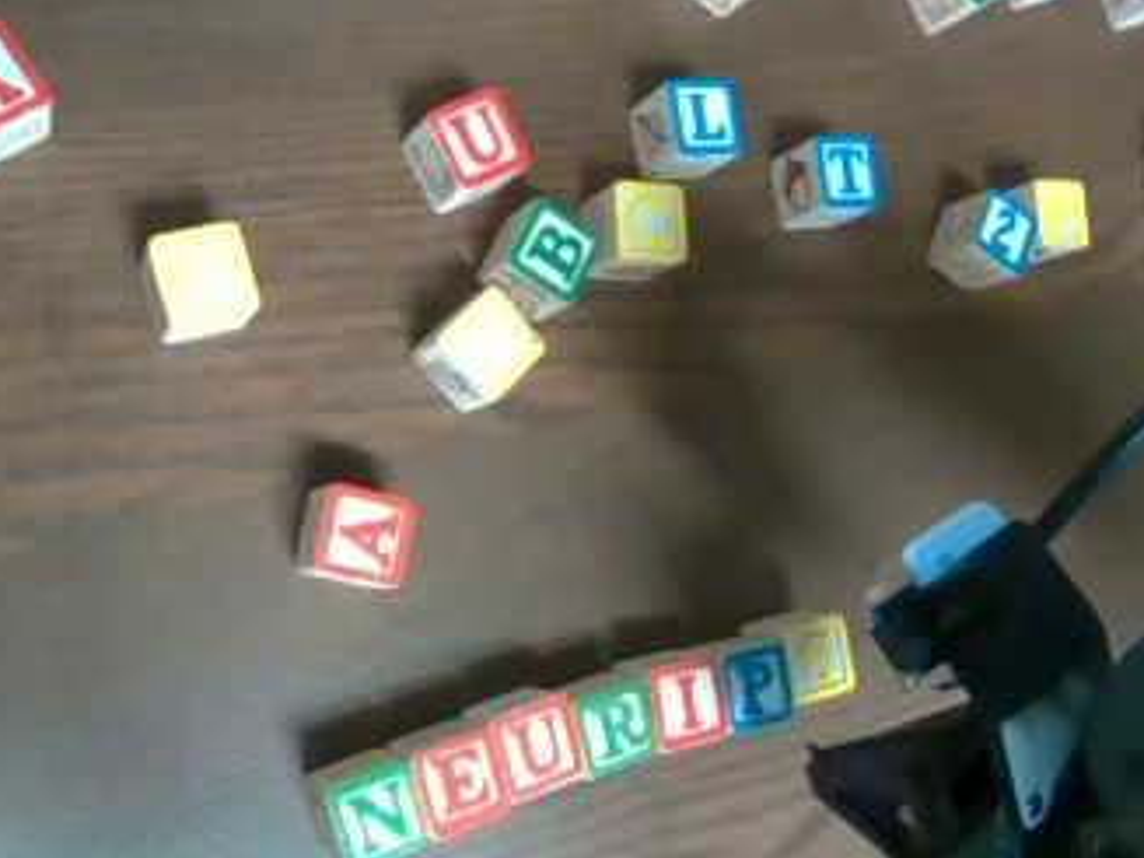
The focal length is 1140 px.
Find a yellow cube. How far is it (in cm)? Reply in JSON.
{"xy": [197, 278], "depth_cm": 36.2}
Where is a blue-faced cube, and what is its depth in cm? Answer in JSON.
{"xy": [687, 134], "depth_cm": 43.6}
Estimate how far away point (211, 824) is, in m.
0.381
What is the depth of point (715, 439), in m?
0.467
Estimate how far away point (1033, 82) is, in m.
0.551
